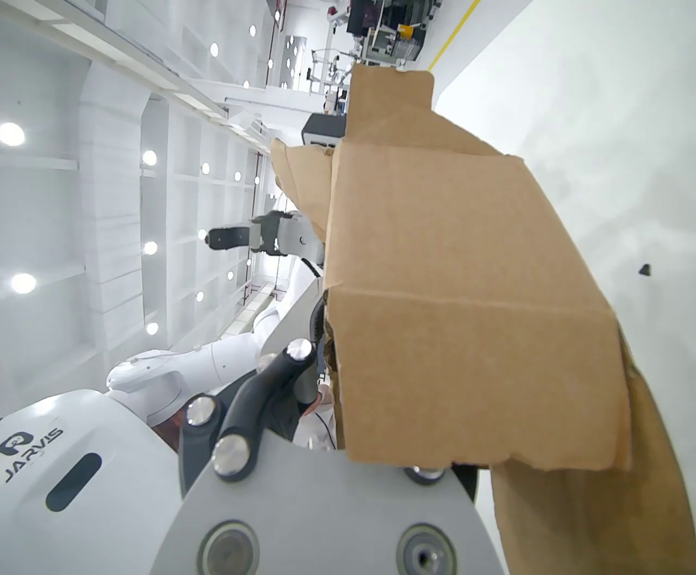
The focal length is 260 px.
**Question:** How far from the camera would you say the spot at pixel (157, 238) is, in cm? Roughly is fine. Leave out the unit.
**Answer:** 438

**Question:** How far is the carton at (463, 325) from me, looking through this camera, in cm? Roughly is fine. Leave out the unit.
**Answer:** 6

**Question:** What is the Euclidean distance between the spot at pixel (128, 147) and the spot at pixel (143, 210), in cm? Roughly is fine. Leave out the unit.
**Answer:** 102

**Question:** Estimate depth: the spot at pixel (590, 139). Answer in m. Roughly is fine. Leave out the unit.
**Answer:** 0.19

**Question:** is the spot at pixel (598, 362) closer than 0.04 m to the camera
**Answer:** no

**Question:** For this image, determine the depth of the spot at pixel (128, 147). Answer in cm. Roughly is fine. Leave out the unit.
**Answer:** 371

